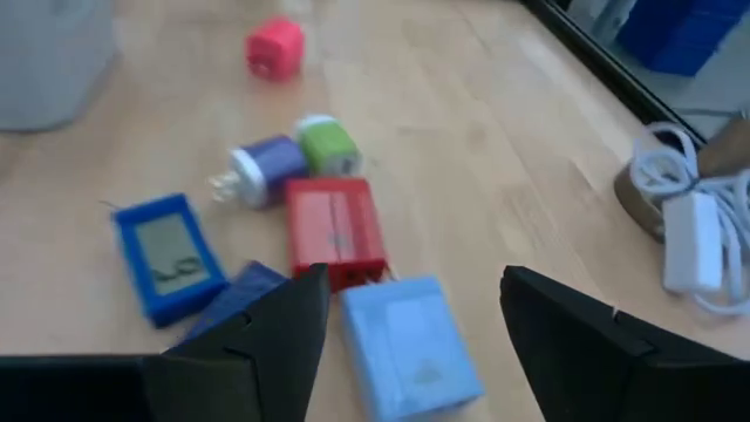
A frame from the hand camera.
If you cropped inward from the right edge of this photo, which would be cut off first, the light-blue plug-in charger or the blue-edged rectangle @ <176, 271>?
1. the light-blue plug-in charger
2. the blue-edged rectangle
1.
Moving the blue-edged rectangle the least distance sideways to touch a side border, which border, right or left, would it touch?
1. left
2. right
1.
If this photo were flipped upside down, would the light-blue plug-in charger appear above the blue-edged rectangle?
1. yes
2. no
1.
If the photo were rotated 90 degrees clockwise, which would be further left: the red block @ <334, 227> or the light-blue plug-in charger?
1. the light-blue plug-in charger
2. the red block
1.
